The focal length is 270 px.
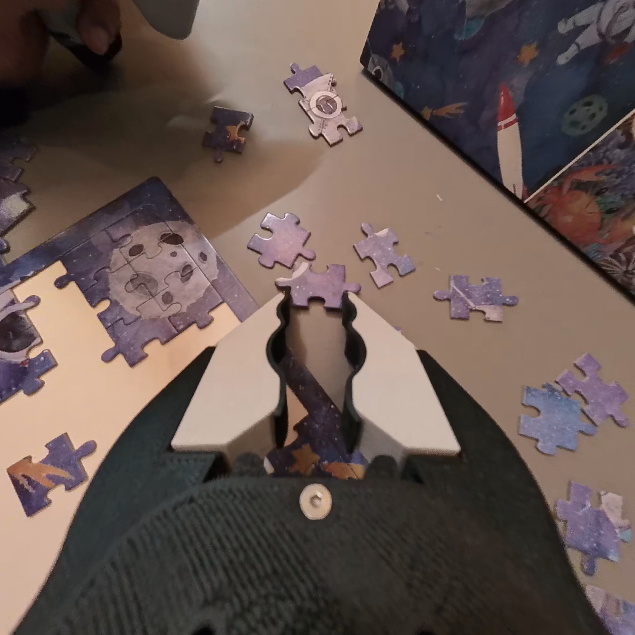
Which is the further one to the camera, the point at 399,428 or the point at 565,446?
the point at 565,446

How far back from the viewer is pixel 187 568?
4.2cm

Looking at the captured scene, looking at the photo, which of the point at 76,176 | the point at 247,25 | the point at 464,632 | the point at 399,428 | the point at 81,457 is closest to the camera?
the point at 464,632

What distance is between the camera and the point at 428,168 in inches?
7.08

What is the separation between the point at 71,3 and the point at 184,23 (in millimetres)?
58

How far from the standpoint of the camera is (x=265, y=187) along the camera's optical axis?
0.572 ft

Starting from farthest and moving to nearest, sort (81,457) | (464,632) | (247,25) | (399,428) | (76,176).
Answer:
(247,25), (76,176), (81,457), (399,428), (464,632)

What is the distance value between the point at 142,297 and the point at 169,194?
6.9cm

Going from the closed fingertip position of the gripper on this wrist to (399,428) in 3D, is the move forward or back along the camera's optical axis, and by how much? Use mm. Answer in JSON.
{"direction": "back", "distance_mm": 85}

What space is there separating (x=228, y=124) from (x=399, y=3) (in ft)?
0.408

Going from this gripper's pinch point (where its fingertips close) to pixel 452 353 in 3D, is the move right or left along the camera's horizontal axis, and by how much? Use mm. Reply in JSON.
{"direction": "right", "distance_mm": 79}

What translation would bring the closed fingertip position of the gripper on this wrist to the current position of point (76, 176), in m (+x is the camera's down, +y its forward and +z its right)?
(-0.077, 0.020, -0.156)

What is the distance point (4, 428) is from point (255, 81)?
26.3 centimetres

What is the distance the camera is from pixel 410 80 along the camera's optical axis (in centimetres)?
17.5

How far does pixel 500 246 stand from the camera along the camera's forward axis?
170 mm

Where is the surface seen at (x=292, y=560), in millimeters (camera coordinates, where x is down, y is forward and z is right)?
(39, 43, -4)

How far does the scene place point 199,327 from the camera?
6.08 inches

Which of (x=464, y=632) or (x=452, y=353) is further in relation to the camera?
(x=452, y=353)

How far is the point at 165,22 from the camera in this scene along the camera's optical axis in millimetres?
140

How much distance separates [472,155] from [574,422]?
172mm

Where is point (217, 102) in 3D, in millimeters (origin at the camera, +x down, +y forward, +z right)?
(-150, 186, -70)

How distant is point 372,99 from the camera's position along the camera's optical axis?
19.0 cm

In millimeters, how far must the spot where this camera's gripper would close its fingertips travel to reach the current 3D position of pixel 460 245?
98

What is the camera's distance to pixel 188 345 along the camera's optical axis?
0.502 feet

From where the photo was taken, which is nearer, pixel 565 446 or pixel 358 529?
pixel 358 529

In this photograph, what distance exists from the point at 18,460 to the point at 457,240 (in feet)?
0.910

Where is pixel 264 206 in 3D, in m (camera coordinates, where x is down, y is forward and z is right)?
(-0.071, 0.172, -0.034)
